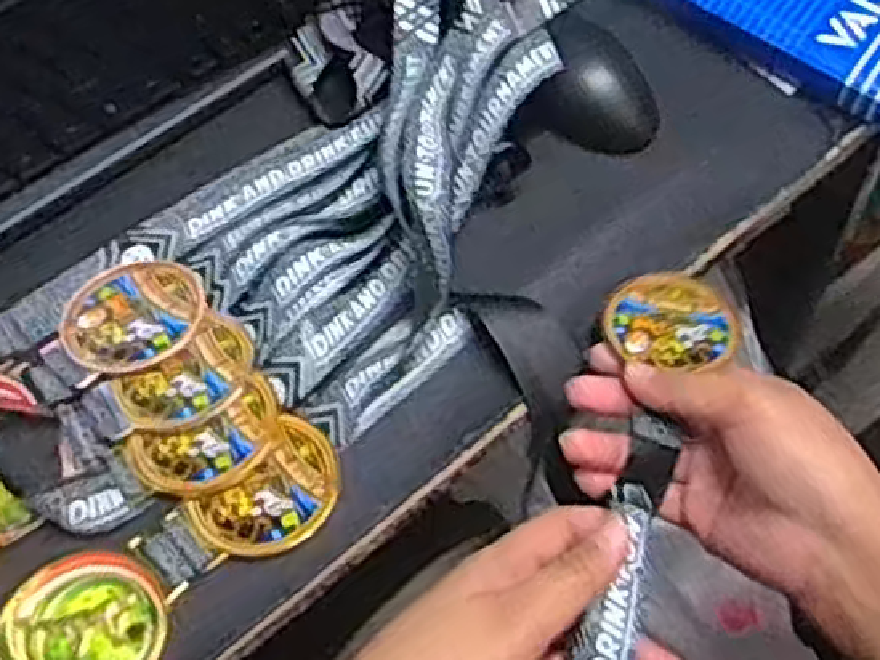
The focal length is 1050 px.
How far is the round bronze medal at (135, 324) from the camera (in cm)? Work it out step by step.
Endpoints: (64, 311), (211, 311)
True size ~ 6.9 cm
Size in pixels = 211 - 64 = 147 px
Depth = focal length * true size / size in pixels = 1050 * 6.9 / 147 = 49.3 cm
